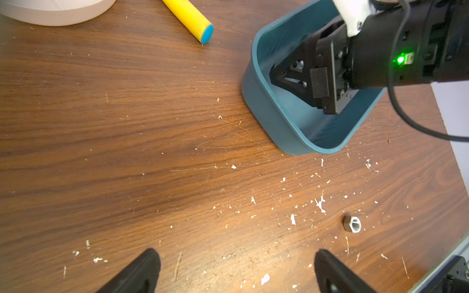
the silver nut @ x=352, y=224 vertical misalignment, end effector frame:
down: 126 mm
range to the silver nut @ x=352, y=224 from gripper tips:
270 mm
